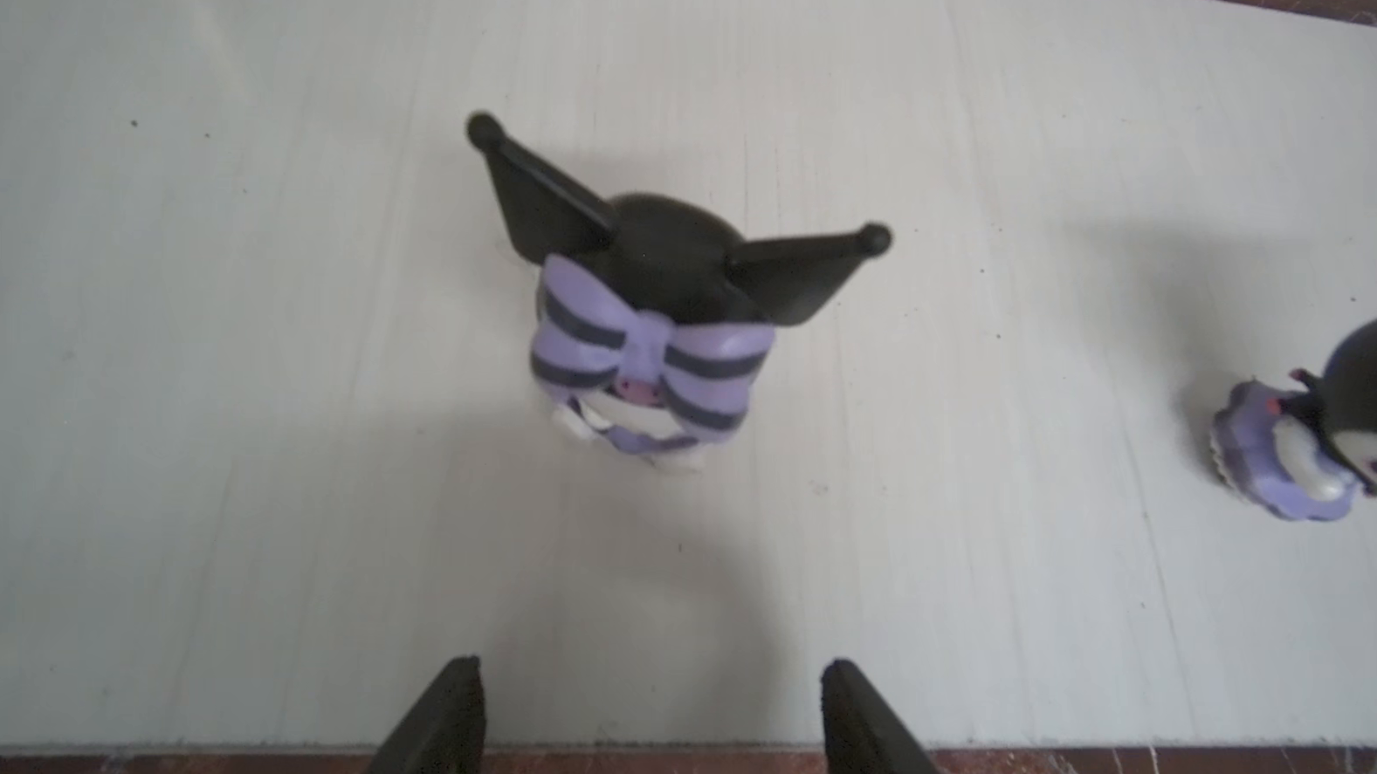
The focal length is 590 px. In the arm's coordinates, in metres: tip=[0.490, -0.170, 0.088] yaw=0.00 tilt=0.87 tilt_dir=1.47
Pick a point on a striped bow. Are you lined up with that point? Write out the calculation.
Striped bow: at (644, 352)
Going straight down, the gripper lands at: (649, 694)
Error right in the picture ≈ -0.007 m
Error up in the picture ≈ 0.040 m
Picture right, in the arm's axes = (cos(yaw), sin(yaw)) = (cos(0.00), sin(0.00)) = (1.000, 0.000)
Picture up, in the arm's axes = (-sin(yaw), cos(yaw)) = (0.000, 1.000)
Move = error right × picture right + error up × picture up = -0.007 × (1.000, 0.000) + 0.040 × (0.000, 1.000) = (-0.007, 0.040) m
Goal = tip + move = (0.490, -0.170) + (-0.007, 0.040) = (0.483, -0.130) m
Length of the move = √((-0.007)² + 0.040²) = 0.041 m
Lined up (within 0.02 m)? 0.041 ≥ 0.02, so no
